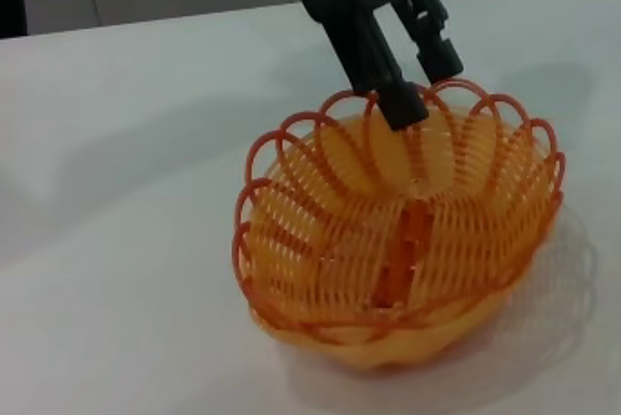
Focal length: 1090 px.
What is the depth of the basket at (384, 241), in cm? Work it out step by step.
True size ≈ 13.6 cm
Edges: (234, 246), (558, 208)
Apparent size = √((558 − 234)² + (246 − 208)²) = 326 px
Depth = focal length × true size ÷ apparent size = 1090 × 13.6 ÷ 326 = 45.5 cm
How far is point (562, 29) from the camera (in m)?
0.722
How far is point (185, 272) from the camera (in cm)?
50.3
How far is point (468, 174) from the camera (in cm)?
53.1
